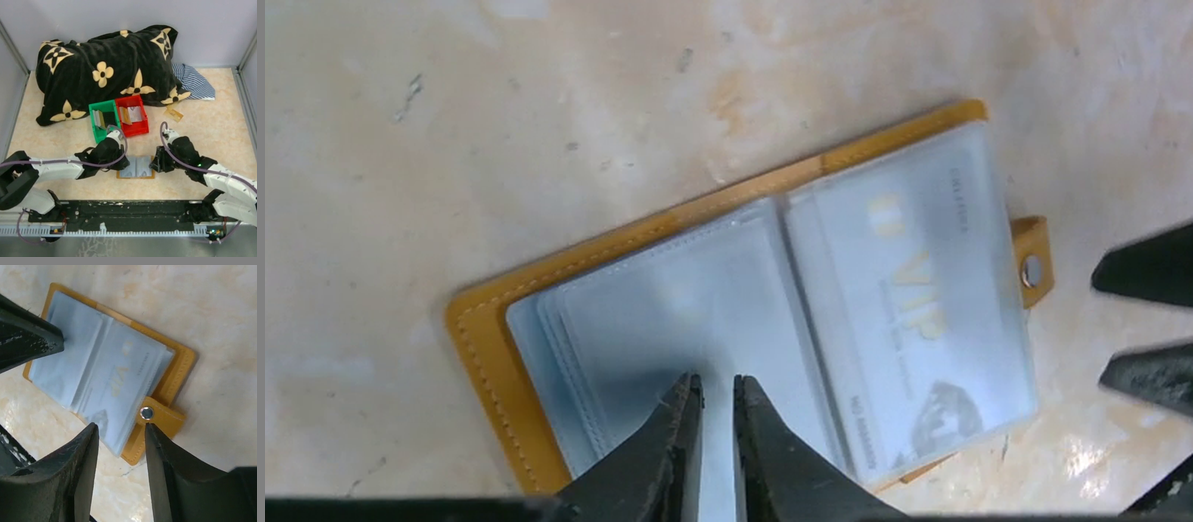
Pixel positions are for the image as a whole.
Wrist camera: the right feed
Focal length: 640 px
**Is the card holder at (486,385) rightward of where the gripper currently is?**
No.

